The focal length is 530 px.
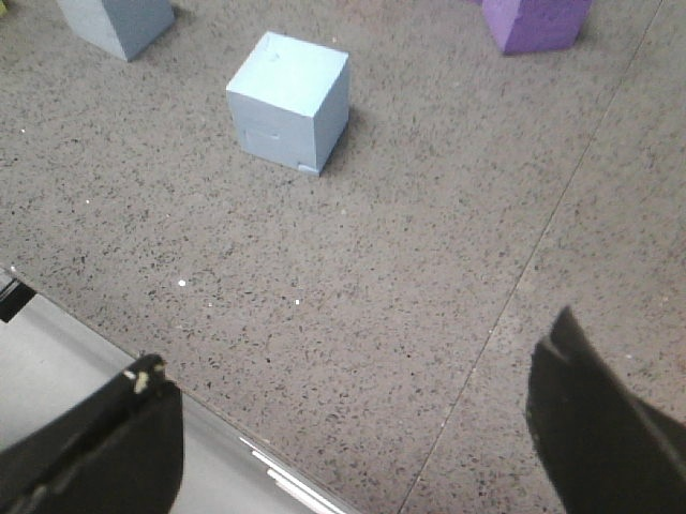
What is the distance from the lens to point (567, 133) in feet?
1.29

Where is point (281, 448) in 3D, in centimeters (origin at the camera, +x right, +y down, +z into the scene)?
(-3.1, 10.8, 28.1)

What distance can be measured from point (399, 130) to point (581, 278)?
163mm

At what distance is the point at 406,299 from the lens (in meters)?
0.33

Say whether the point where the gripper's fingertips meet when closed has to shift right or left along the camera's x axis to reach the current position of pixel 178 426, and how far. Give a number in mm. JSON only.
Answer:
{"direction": "left", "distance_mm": 38}

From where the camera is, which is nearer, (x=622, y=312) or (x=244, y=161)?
(x=622, y=312)

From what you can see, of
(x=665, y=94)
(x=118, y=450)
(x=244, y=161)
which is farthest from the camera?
(x=665, y=94)

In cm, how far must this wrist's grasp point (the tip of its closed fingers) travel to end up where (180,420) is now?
3.9

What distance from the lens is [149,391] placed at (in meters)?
0.10

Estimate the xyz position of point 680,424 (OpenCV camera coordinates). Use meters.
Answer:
(0.051, 0.027, 0.080)

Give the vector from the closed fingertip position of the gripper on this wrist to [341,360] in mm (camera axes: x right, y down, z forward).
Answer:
(-2, 35, 189)

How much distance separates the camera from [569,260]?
0.34 m

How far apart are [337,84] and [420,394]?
0.20 m

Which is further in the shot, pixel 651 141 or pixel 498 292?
pixel 651 141

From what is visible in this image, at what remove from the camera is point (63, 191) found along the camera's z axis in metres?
0.36

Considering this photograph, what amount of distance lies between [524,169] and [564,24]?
0.435 feet

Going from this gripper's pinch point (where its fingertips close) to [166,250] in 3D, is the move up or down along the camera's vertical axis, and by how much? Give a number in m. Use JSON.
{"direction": "up", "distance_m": 0.028}

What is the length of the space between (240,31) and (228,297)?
246 millimetres

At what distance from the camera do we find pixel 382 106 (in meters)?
0.41

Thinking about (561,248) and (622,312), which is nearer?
(622,312)

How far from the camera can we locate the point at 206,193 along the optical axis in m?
0.36

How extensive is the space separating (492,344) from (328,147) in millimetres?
169

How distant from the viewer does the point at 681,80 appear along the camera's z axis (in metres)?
0.42

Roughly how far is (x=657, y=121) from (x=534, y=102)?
3.59 inches

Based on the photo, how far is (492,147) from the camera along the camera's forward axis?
1.270 ft

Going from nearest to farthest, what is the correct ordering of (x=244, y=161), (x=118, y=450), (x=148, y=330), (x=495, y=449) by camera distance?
(x=118, y=450) → (x=495, y=449) → (x=148, y=330) → (x=244, y=161)

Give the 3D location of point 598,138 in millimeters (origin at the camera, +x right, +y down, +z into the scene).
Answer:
(191, -78, 391)
